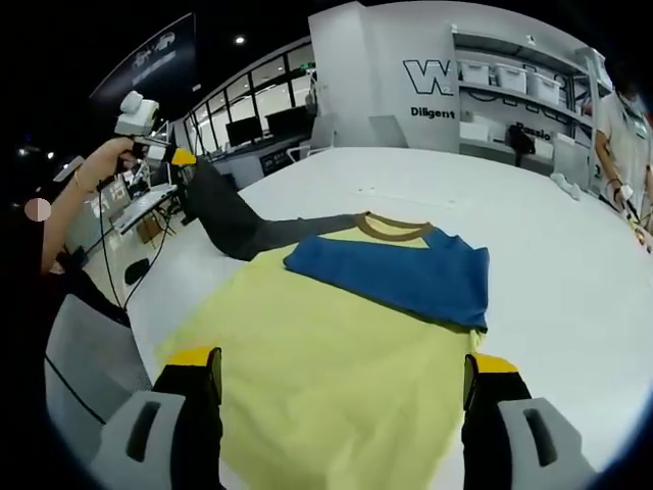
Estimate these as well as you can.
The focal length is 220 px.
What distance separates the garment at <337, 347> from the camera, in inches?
8.3 inches
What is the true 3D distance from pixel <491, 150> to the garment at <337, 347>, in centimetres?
223.2 centimetres
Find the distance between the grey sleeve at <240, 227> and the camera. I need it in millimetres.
393 millimetres
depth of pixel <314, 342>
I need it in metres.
0.219 metres
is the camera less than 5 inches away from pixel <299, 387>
Nope
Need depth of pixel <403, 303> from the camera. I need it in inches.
9.4 inches
